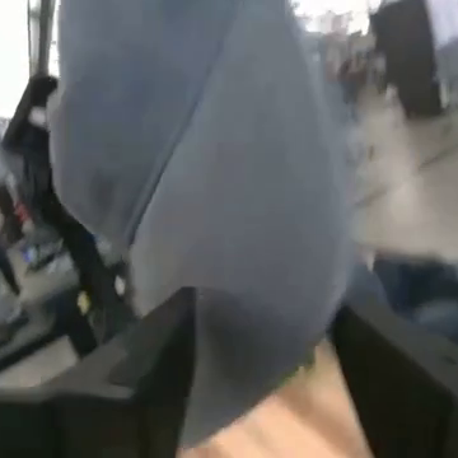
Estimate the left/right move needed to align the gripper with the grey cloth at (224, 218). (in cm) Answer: left by 1.2 centimeters
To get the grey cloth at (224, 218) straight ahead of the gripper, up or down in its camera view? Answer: up
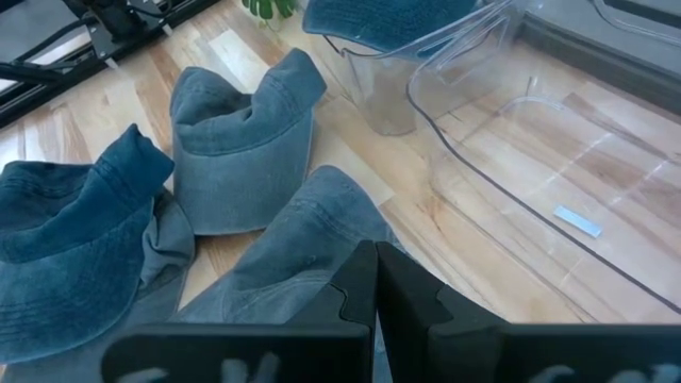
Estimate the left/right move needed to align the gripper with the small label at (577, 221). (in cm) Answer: right by 17.4 centimeters
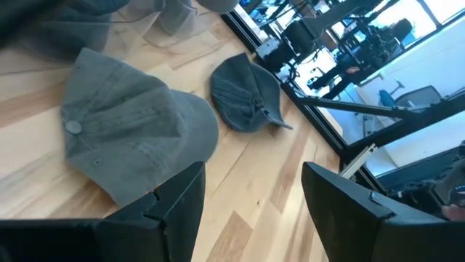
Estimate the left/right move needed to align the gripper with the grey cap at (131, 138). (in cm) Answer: left by 13.2 centimeters
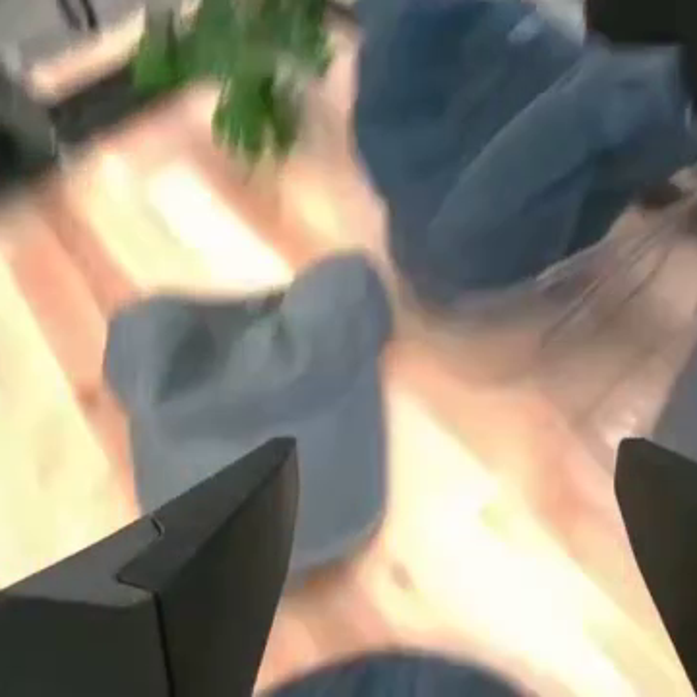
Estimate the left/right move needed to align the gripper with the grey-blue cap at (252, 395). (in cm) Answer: left by 9.4 centimeters
